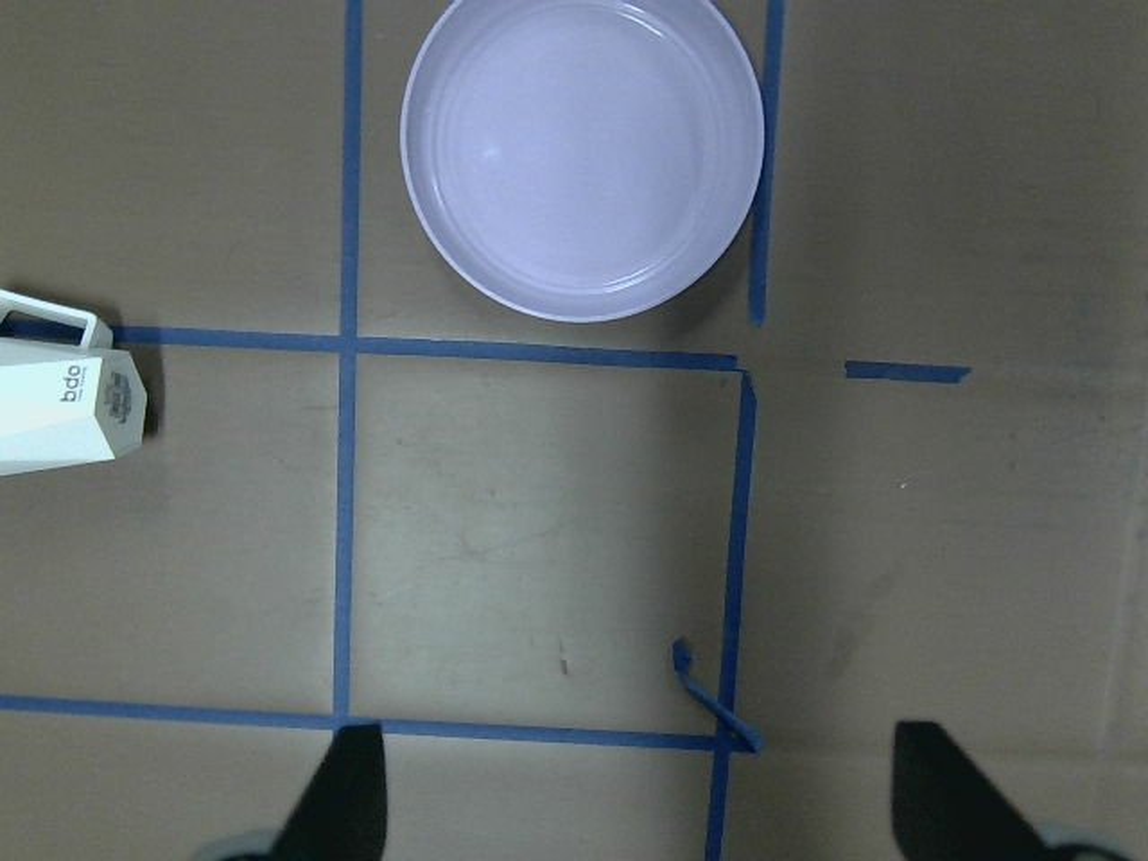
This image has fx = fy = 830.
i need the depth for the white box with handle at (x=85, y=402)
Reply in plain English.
It's roughly 44 cm from the lens.
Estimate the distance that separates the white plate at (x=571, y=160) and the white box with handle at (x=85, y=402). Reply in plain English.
That's roughly 30 cm.
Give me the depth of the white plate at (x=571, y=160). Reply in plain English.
I'd say 48 cm.
